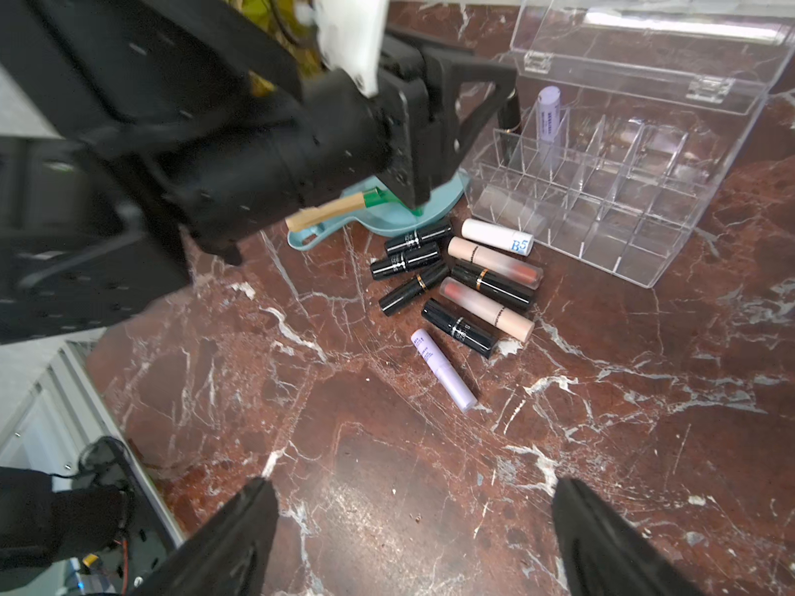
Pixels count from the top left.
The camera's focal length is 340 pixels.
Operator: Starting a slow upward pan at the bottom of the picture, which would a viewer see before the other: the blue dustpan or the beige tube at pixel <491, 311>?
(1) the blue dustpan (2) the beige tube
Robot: 2
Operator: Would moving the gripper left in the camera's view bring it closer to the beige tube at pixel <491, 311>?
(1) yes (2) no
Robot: 2
